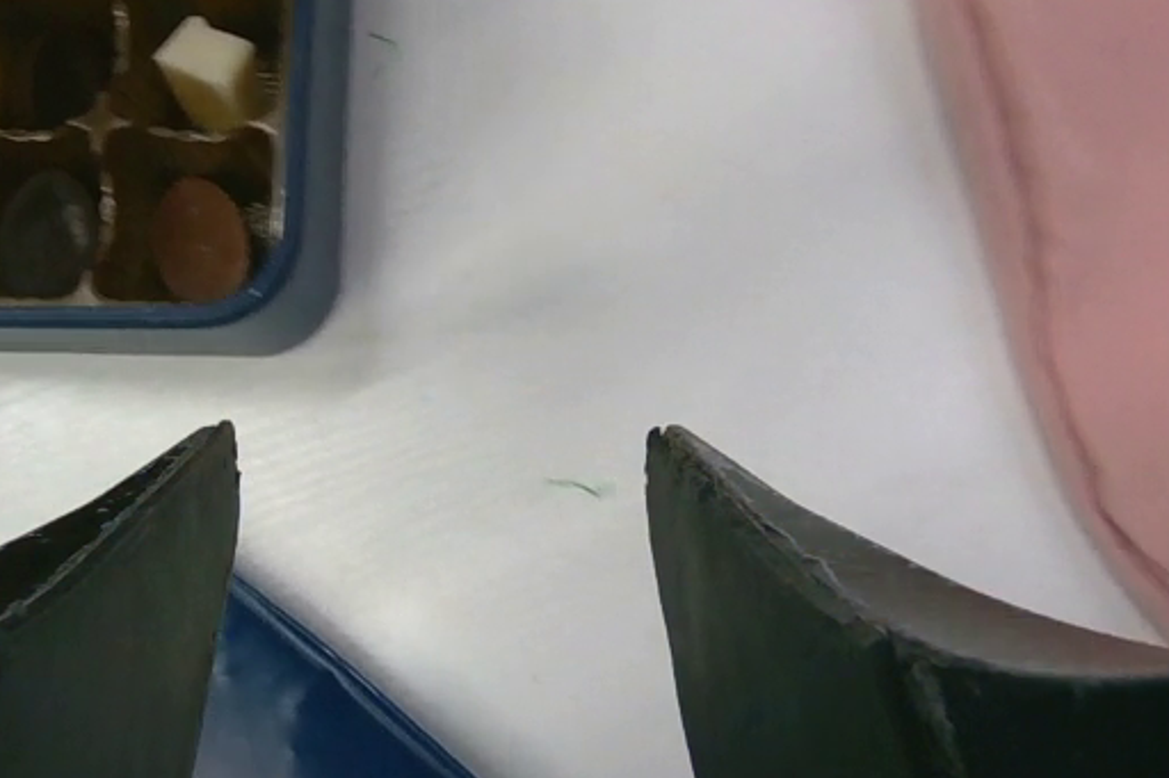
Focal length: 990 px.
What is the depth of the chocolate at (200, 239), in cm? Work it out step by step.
True span ≈ 2.4 cm
Edges: (154, 253), (244, 226)
Span in pixels = √((244 − 154)² + (253 − 226)²) = 94 px
Distance from the camera = focal length × true span / span in pixels = 990 × 2.4 / 94 = 25.3 cm
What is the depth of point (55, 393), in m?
0.27
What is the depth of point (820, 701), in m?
0.08
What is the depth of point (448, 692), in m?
0.25
